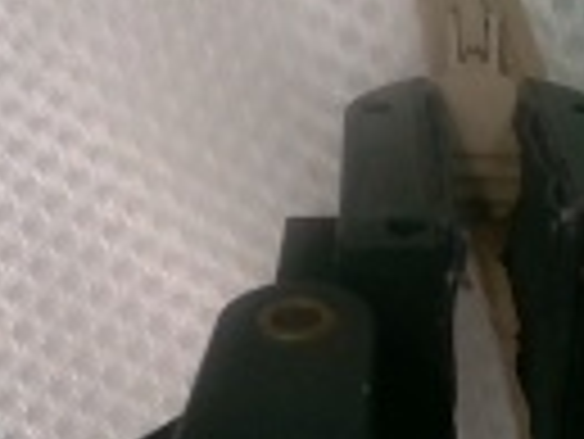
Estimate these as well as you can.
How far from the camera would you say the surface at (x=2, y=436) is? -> 138 millimetres
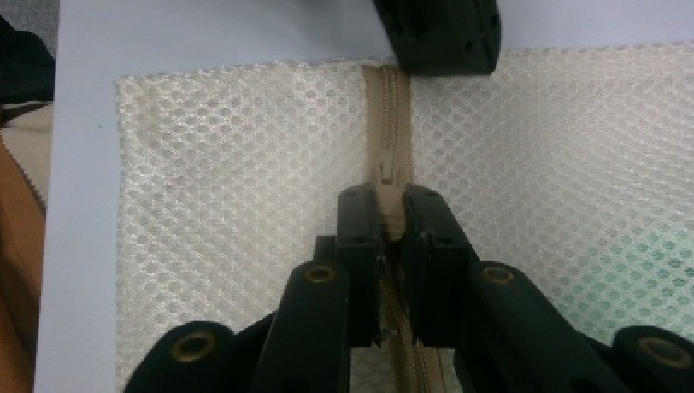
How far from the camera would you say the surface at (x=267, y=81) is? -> 122 millimetres
